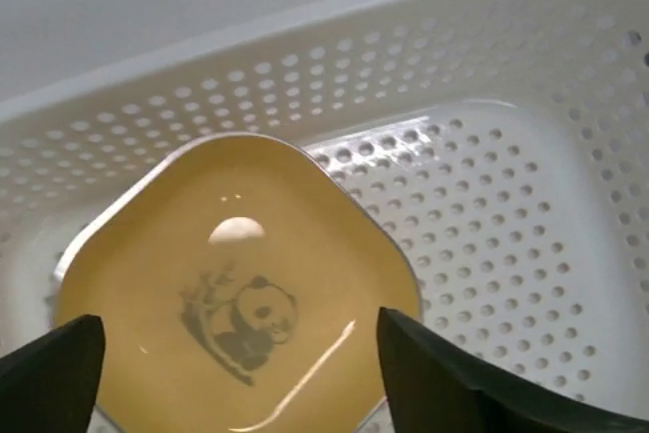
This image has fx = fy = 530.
(1) Given a 9.7cm finger opening, is the yellow rounded-square plastic plate at (236, 277) too wide? (Y/N)
Solution: Y
(2) the spot where the white perforated plastic bin at (491, 101) is: what camera-relative move (left/right, up/down, forward/back) gets the yellow rounded-square plastic plate at (236, 277) there? Answer in cm. Positive means right and up and forward.
Solution: 13.0, 9.0, -0.1
